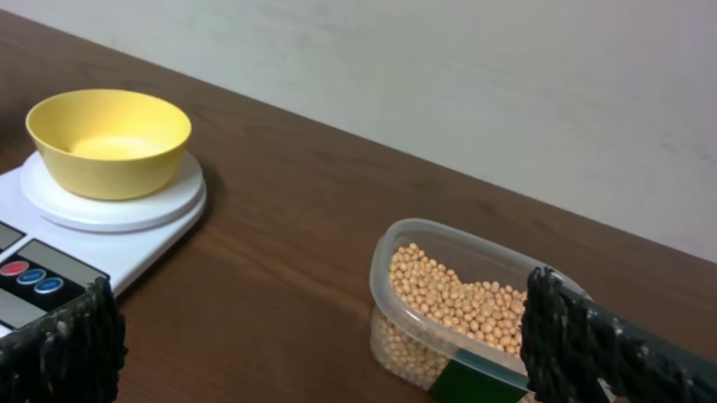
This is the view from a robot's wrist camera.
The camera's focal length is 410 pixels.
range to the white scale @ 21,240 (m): 0.280
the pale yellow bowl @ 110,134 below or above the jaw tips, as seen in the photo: above
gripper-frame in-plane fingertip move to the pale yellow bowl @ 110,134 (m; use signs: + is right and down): (-0.183, 0.042)
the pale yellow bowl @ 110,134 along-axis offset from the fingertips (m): 0.266
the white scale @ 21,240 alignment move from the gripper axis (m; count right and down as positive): (-0.206, 0.086)
